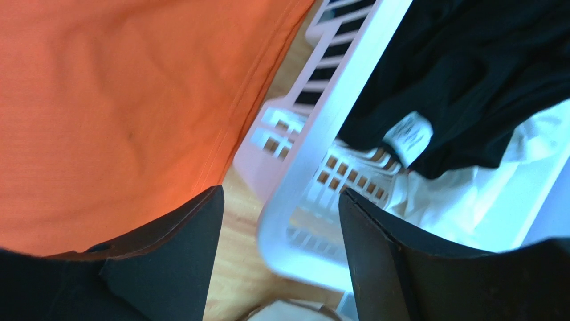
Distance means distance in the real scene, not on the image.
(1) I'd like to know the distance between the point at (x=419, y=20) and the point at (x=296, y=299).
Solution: My estimate is 306 millimeters.
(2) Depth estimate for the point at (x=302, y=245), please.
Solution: About 169 millimeters from the camera.
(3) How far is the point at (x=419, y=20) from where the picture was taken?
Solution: It's roughly 175 millimeters from the lens.
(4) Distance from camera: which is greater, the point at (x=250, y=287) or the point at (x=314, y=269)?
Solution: The point at (x=250, y=287), by depth.
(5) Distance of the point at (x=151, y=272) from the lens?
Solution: 70 millimeters from the camera.
